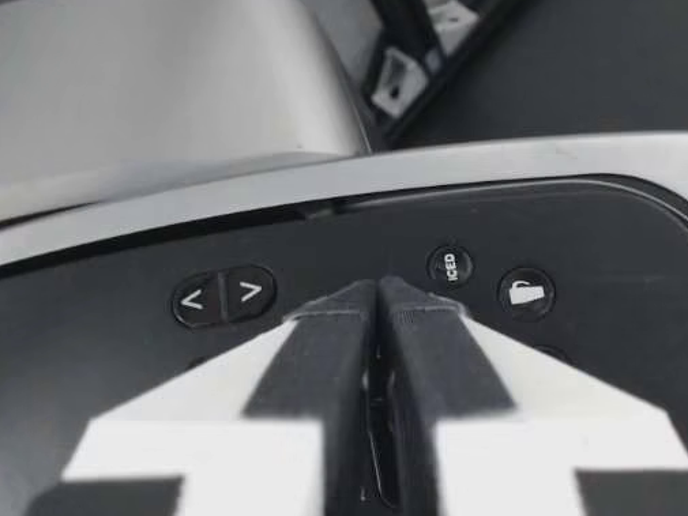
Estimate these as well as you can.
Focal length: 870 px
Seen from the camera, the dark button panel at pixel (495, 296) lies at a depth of 16.5 centimetres.
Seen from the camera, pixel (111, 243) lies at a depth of 18.6 centimetres.
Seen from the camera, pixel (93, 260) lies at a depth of 18.4 centimetres.
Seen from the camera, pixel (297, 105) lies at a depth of 20.8 centimetres.
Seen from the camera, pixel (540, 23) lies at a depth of 48.6 centimetres.
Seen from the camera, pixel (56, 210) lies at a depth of 19.7 centimetres.
